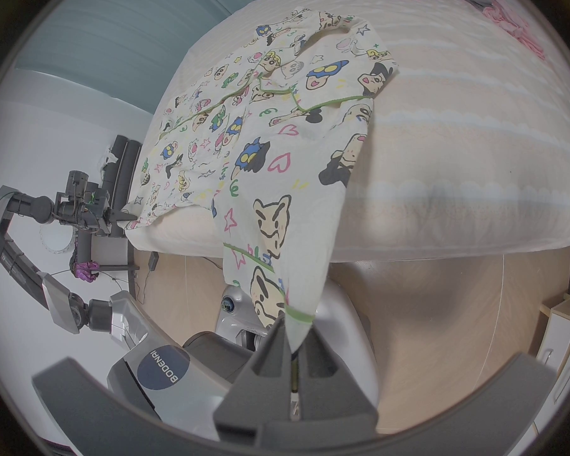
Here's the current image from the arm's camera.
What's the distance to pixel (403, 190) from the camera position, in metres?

~0.125 m.

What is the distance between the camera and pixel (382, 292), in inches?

~18.3 in.

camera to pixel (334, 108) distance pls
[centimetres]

~14.1 cm.

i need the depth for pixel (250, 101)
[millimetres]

~197 mm.

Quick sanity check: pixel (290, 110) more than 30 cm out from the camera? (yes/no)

No.

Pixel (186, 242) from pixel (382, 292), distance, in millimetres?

~577 mm.

